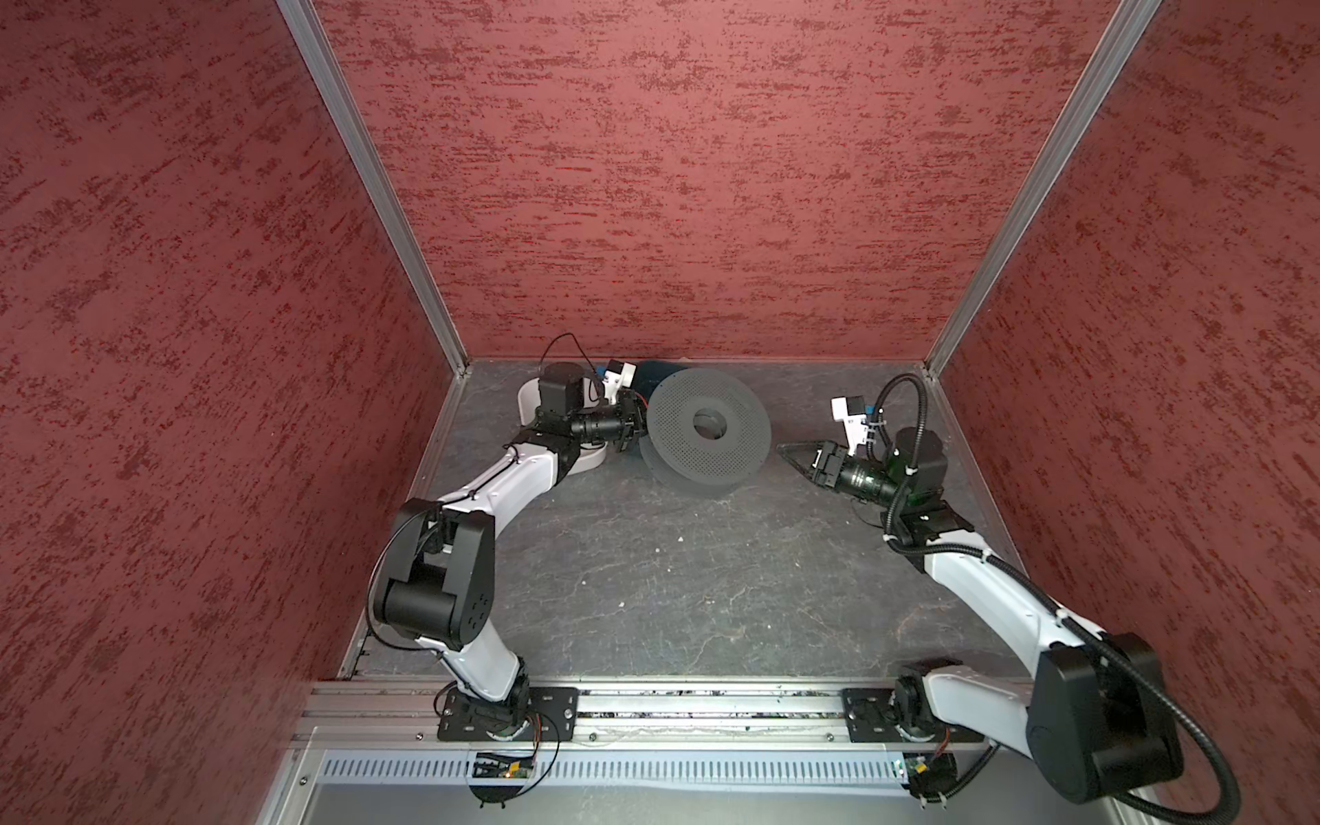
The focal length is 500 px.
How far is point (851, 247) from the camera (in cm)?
101.7
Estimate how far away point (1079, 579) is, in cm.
83.3
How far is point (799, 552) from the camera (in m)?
0.931
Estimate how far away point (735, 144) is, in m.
0.854
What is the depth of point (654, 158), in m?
0.876
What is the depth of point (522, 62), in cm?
76.9
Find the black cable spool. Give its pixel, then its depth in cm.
(706, 439), 74.4 cm
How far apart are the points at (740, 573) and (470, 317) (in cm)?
83.8
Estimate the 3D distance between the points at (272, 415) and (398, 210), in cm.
47.3
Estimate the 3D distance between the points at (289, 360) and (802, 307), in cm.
96.2
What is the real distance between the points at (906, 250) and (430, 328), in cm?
106.2
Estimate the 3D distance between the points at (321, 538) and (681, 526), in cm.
60.3
